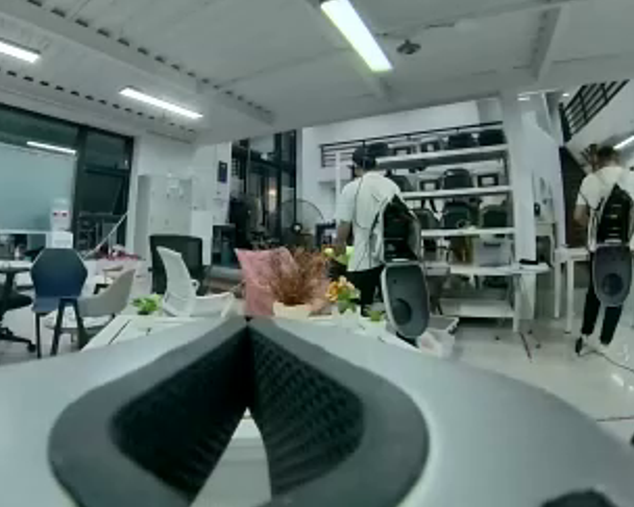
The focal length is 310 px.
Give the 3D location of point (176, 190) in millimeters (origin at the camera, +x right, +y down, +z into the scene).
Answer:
(-2296, -960, 4722)

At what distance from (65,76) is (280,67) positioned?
275.2 cm

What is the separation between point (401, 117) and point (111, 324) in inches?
235.57

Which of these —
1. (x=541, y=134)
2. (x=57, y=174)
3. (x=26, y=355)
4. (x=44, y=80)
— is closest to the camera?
(x=26, y=355)

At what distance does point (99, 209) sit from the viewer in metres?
4.163

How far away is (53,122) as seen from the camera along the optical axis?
10.652 ft

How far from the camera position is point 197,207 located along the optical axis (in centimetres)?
506.6

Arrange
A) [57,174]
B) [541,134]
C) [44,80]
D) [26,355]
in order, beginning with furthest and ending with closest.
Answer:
[541,134] → [57,174] → [44,80] → [26,355]

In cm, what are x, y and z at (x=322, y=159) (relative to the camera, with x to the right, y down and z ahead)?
(13.3, -174.8, 577.5)

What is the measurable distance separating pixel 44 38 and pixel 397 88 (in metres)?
4.139

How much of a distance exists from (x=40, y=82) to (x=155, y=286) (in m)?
3.261

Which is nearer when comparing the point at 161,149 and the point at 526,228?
the point at 526,228

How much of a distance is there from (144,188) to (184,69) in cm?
217.2

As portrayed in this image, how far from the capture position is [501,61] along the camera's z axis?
9.655 feet

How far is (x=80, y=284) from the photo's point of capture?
6.713 feet

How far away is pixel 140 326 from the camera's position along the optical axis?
0.812m

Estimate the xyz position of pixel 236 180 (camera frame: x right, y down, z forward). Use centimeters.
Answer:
(-137.3, -123.4, 517.9)

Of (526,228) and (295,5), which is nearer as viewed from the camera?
(295,5)

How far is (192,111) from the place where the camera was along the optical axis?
3.449 m

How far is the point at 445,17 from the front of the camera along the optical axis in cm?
219.4

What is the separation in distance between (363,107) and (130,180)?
12.748ft

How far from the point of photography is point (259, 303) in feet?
8.476
